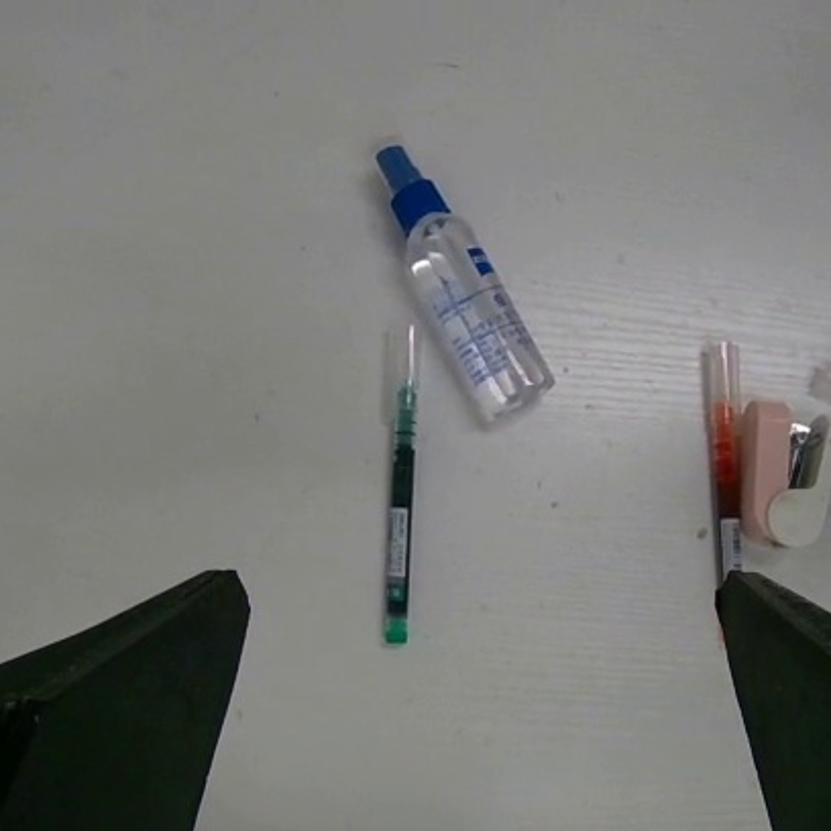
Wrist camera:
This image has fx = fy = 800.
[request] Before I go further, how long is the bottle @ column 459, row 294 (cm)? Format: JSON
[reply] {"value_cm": 13}
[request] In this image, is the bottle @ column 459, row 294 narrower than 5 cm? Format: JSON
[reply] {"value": true}
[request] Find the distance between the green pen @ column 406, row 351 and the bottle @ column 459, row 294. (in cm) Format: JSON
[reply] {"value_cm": 4}
